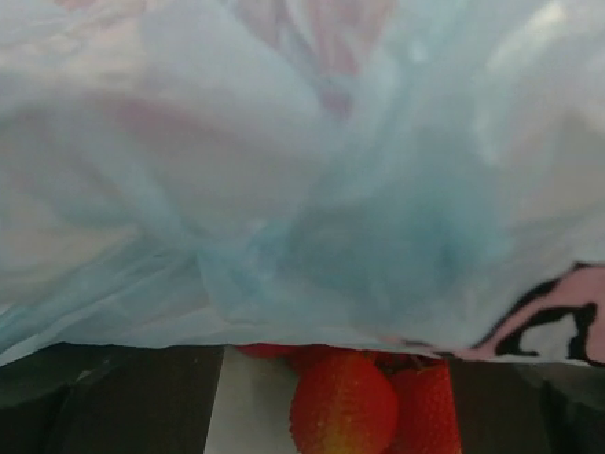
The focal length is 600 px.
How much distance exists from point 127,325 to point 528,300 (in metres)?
0.055

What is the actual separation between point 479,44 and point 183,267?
1.82 inches

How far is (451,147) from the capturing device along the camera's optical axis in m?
0.065

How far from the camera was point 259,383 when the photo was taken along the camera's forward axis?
0.227m

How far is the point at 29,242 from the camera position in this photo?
0.258ft

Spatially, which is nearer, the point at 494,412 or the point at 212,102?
the point at 212,102

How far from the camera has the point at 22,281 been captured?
0.267 ft

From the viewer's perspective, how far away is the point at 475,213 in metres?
0.066

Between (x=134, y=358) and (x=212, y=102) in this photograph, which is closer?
(x=212, y=102)

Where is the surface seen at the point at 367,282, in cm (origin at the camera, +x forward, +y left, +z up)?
(7.3, -0.8, -0.7)

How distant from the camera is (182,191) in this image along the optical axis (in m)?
0.073

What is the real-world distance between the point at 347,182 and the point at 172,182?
0.021 metres

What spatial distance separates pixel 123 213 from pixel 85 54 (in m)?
0.019

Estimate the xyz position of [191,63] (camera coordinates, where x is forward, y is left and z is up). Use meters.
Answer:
(0.068, 0.012, 0.019)

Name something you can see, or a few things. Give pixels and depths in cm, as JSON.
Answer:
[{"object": "plastic bag", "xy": [392, 130], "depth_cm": 6.6}]

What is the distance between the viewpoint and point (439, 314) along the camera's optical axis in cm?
7.2

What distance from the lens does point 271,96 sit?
0.067 meters
